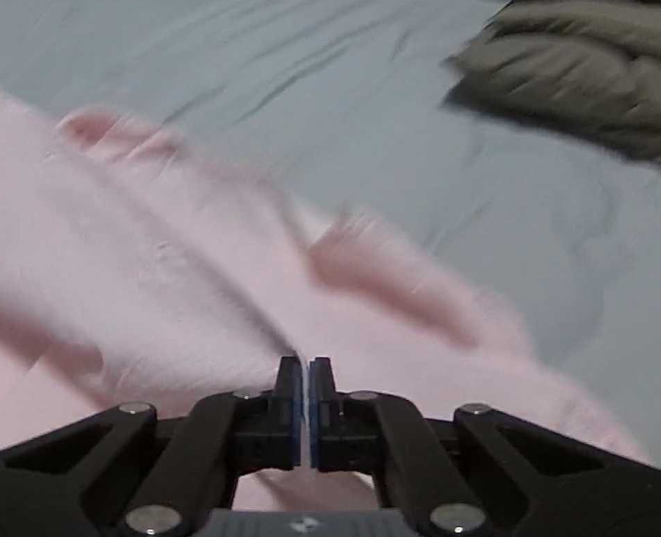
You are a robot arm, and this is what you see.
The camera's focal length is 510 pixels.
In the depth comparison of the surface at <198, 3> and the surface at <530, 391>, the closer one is the surface at <530, 391>.
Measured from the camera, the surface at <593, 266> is 35.1 cm away.
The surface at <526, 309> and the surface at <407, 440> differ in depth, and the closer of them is the surface at <407, 440>.
